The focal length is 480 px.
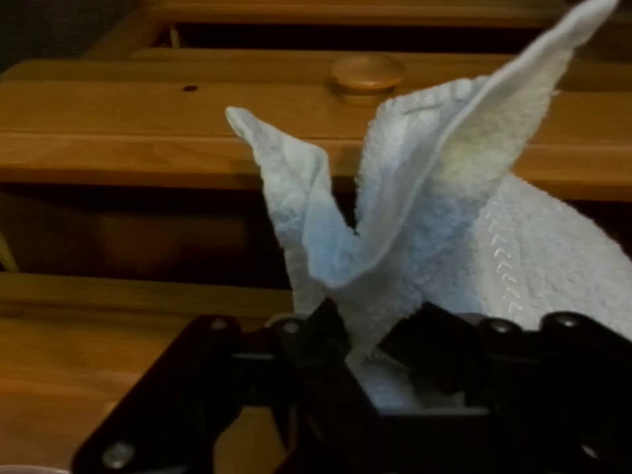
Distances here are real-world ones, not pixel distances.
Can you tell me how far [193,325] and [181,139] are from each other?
166 millimetres

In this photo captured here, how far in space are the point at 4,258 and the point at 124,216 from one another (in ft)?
0.44

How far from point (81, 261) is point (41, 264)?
6.2 centimetres

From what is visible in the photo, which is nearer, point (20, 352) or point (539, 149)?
point (20, 352)

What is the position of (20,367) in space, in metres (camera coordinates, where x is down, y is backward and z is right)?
(0.055, -0.194, -0.124)

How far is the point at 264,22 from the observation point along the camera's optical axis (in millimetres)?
605

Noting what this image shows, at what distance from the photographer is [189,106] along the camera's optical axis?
290 millimetres

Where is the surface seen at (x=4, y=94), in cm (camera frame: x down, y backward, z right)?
(-9.4, -30.4, -20.5)

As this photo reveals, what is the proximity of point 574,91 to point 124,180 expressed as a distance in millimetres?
268

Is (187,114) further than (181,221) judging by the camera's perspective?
No

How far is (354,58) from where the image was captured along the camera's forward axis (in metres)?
0.29

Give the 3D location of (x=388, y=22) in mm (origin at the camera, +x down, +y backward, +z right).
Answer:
(-262, -602, 88)

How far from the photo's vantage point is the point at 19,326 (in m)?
0.21

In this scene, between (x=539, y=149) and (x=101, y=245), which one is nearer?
(x=539, y=149)

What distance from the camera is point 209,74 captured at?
32.4cm

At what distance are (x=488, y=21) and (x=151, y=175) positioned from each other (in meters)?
0.51

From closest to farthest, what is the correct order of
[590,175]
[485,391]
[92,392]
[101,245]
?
[485,391], [92,392], [590,175], [101,245]

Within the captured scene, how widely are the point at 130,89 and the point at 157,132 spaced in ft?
0.21

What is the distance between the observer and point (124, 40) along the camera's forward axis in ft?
2.01

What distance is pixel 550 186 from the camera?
246mm

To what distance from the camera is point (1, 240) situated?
31.2cm

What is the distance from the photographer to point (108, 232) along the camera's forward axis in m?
0.45

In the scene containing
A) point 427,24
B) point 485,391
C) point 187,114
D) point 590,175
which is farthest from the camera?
point 427,24
